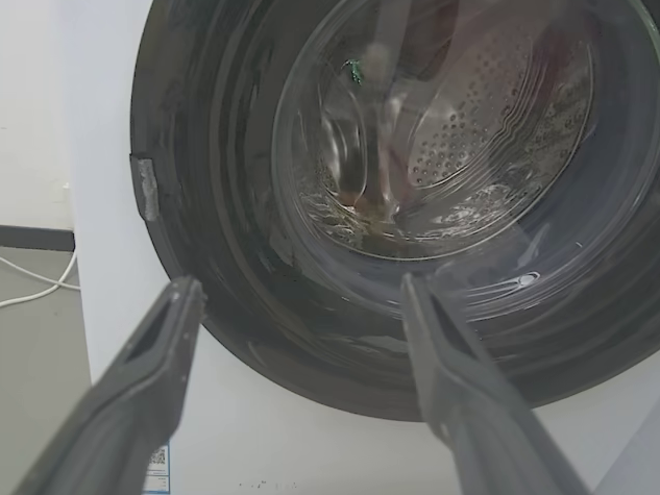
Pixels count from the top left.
measured depth of the point at (181, 81)	0.342 metres.
the point at (52, 137) or the point at (385, 122) nearer camera	The point at (385, 122).
measured depth of the point at (30, 291)	0.987 metres.
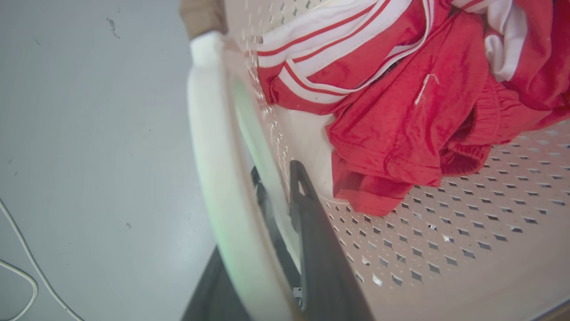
measured depth of the point at (386, 102)	0.198 metres.
measured depth of the point at (407, 95)	0.191 metres.
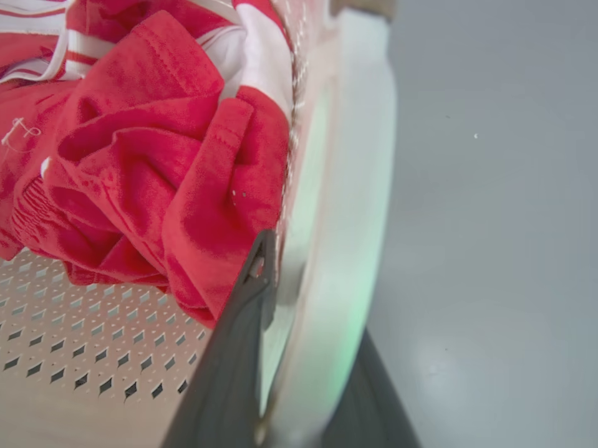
measured depth of the point at (35, 108)	0.172 metres.
measured depth of the point at (35, 118)	0.172 metres.
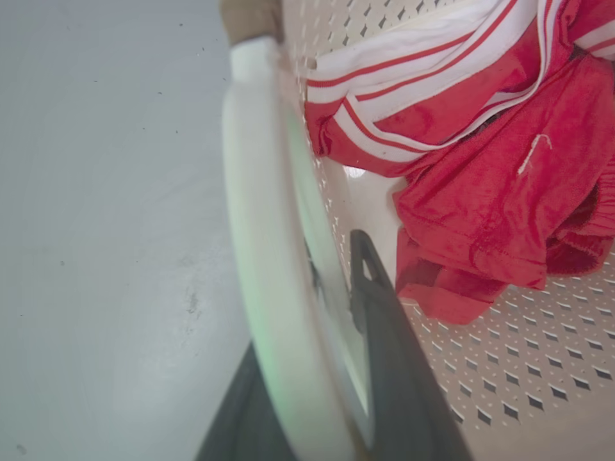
measured depth of the point at (578, 284)	0.197 metres.
measured depth of the point at (610, 197)	0.159 metres.
